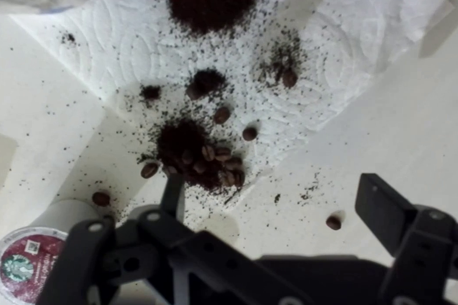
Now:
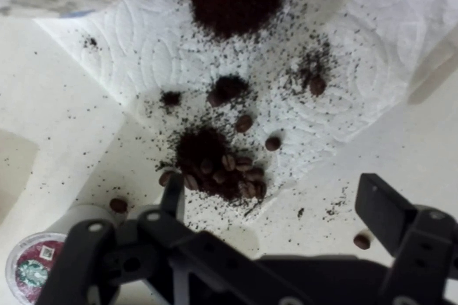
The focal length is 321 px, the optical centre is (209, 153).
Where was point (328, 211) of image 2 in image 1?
[302, 195]
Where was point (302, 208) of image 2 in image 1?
[279, 194]
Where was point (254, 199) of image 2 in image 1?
[233, 187]
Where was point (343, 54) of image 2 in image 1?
[312, 48]
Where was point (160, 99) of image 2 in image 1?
[140, 94]
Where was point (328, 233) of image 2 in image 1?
[303, 217]
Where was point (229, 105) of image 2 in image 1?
[207, 98]
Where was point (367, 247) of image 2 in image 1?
[338, 227]
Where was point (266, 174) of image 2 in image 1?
[244, 163]
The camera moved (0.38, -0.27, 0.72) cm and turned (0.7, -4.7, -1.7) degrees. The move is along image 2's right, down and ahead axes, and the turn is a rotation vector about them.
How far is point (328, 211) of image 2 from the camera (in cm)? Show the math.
Match in image 1: (302, 195)
Lens distortion: small
Corrected for the turn = (302, 195) rotated by (-0.7, 4.7, 1.7) degrees = (330, 203)
Shift in y = 203 - 211 = -8 px, too small to triangulate
Depth by eye ~ 19.6 cm
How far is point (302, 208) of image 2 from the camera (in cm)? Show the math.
Match in image 1: (279, 194)
Lens distortion: small
Corrected for the turn = (279, 194) rotated by (-0.7, 4.7, 1.7) degrees = (306, 201)
Shift in y = 201 - 208 = -7 px, too small to triangulate
Depth by eye ~ 19.5 cm
